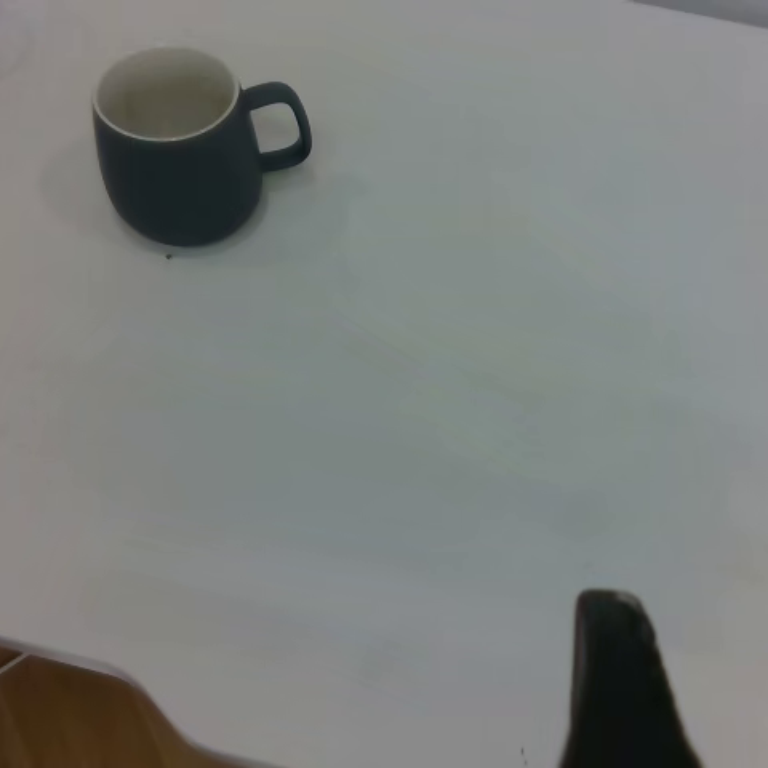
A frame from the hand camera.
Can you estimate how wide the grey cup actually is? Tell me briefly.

To fit around the grey cup, the fingers should spread 0.109 meters.

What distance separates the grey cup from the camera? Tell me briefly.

The depth of the grey cup is 0.541 meters.

